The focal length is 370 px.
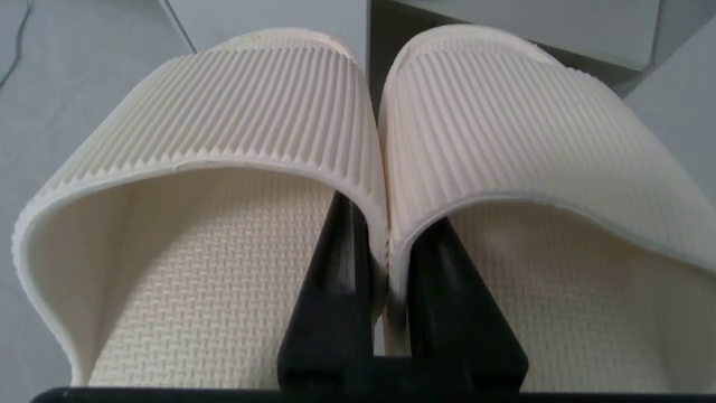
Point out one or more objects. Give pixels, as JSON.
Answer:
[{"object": "cream slippers", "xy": [224, 133]}]

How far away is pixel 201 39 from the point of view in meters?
0.36

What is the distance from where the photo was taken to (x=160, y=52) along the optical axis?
1.441 feet
